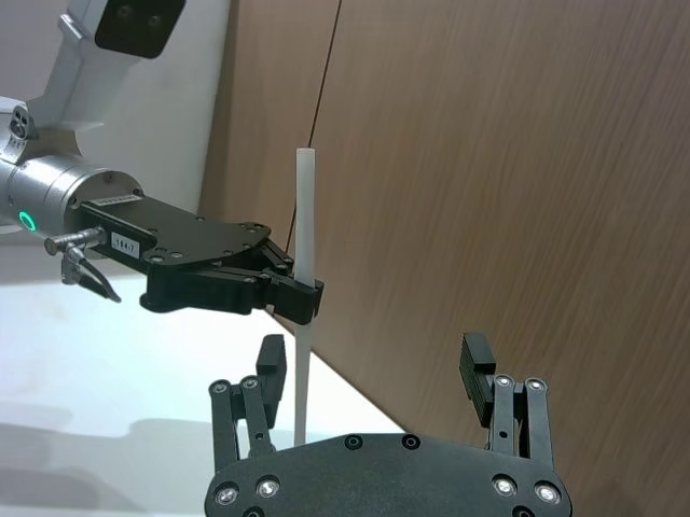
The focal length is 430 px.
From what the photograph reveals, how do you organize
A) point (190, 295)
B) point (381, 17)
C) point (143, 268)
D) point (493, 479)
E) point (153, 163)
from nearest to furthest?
point (493, 479) < point (190, 295) < point (143, 268) < point (381, 17) < point (153, 163)

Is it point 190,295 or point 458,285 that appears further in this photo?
point 458,285

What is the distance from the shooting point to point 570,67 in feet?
1.228

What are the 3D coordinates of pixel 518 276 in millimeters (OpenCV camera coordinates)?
(169, 18, 417)

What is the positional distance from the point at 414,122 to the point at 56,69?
1.213 ft

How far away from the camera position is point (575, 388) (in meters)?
0.381

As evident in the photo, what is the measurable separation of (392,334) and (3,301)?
1.764 feet

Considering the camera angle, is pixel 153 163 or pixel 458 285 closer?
pixel 458 285

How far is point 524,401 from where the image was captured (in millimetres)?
139

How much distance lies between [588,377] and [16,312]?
685mm

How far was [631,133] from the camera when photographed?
34.3 cm

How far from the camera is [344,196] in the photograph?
59.9 centimetres

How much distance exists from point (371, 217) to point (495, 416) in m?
0.443

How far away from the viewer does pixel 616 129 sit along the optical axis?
0.350 meters

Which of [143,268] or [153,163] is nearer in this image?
[143,268]

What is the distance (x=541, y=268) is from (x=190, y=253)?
32.7 cm

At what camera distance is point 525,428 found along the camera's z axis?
13.3 cm

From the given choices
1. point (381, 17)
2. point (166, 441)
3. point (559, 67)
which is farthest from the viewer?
point (381, 17)

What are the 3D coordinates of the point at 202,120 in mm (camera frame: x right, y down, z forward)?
(-291, -278, 847)

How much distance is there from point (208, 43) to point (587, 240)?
2.449 ft

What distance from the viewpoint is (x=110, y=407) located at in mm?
448

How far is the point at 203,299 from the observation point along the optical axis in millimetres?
196

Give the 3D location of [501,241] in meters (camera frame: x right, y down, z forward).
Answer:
(0.157, -0.017, 0.429)
